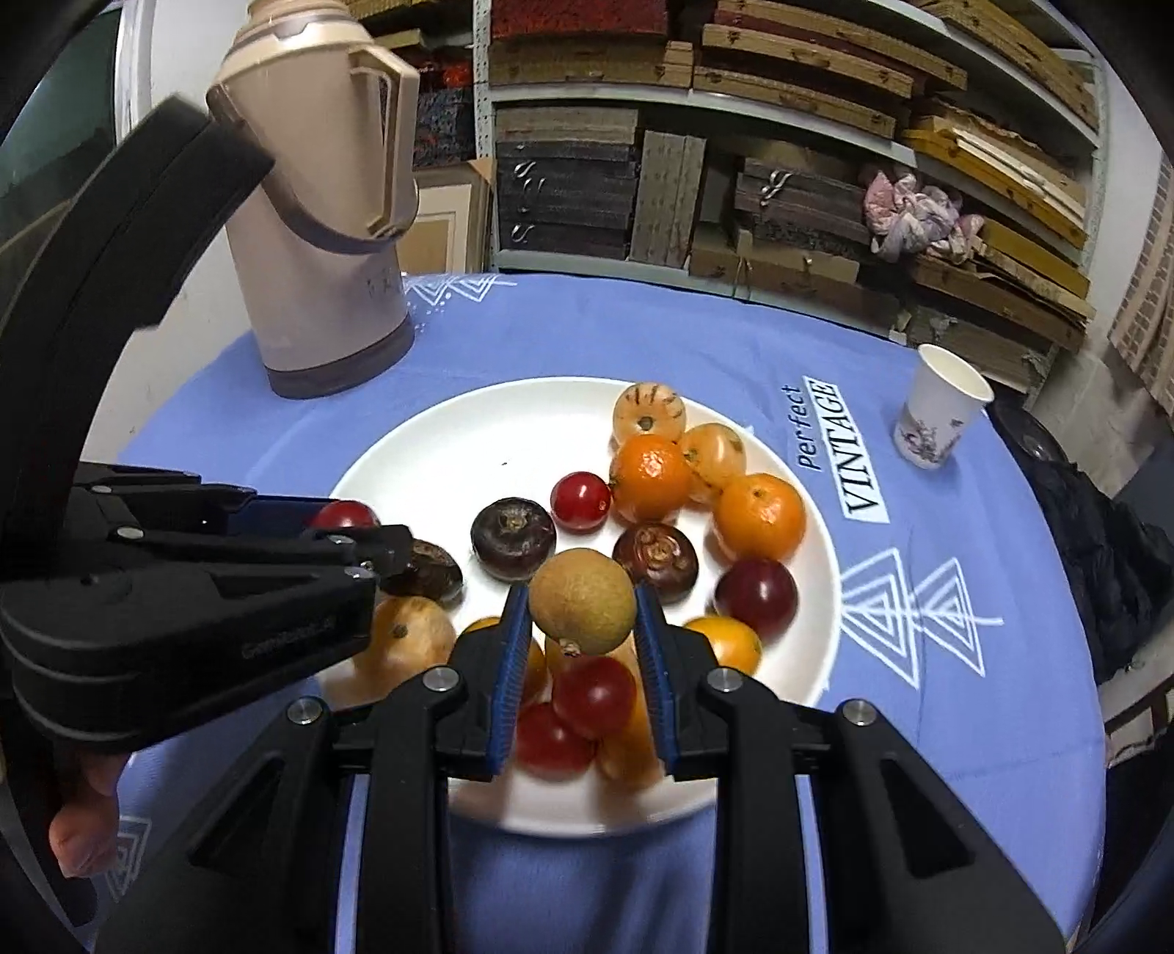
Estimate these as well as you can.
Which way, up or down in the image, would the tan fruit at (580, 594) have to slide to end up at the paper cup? Up.
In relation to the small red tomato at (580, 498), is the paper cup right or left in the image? Right.
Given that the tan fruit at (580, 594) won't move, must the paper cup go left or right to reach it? Left.
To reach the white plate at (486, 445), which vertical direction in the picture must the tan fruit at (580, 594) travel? Up.
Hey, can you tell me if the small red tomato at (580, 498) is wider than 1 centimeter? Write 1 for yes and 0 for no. 1
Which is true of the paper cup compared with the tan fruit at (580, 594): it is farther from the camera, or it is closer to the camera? Farther.
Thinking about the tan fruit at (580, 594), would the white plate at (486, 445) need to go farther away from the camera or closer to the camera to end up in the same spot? Closer.
